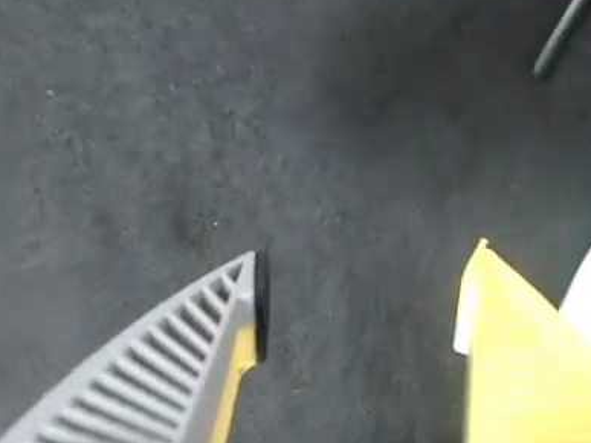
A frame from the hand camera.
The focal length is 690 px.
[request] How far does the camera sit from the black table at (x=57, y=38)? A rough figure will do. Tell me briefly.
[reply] Approximately 15 centimeters.
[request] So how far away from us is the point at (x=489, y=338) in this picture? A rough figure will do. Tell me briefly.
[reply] About 10 centimeters from the camera.
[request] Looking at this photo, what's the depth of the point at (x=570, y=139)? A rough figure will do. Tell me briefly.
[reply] The camera is 15 centimeters from the point at (x=570, y=139).
